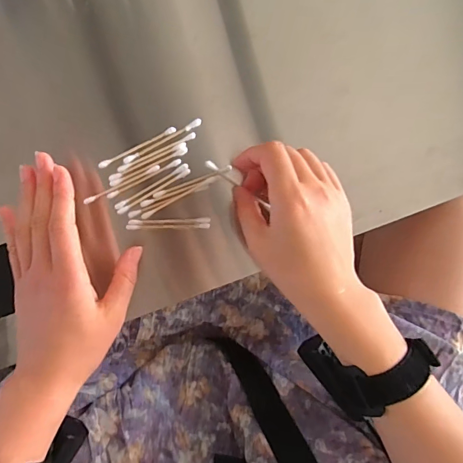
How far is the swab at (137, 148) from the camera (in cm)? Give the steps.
Edge pixels: (100, 168), (176, 131)
True size ≈ 7.2 cm
Size in pixels = sqrt((176 - 100)^2 + (168 - 131)^2) = 85 px
Focal length ≈ 390 px
Depth = focal length * true size / size in pixels = 390 * 7.2 / 85 = 33.0 cm
